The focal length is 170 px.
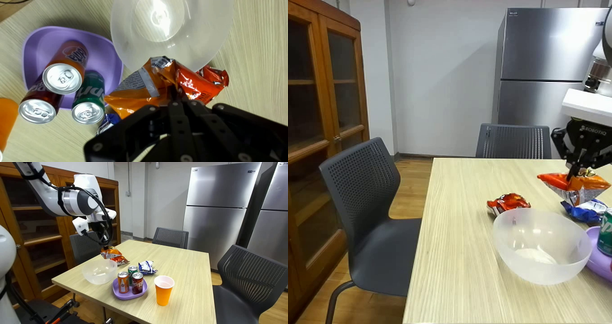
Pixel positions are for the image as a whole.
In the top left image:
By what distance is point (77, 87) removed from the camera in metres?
0.266

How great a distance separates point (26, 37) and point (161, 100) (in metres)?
0.285

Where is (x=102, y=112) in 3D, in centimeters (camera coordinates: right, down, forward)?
(-7.6, 5.7, 29.8)

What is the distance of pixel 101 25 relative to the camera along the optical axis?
31.9 centimetres

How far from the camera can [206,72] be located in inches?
14.52

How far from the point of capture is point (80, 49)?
304mm

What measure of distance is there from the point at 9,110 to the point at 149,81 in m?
0.347

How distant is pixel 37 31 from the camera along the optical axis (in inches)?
11.52

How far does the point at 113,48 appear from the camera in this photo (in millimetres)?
344

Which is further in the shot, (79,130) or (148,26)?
(79,130)

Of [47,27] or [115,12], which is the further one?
[47,27]

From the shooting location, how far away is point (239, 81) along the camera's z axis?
458 mm

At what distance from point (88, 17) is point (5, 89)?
24.2 cm

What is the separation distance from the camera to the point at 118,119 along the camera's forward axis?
401 millimetres

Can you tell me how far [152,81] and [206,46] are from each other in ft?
0.674

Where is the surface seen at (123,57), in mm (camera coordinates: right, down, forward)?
(-37, -41, 285)

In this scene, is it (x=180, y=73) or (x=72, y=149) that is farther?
(x=72, y=149)

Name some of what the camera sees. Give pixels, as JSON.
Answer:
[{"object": "clear frosted bowl", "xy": [206, 42]}]
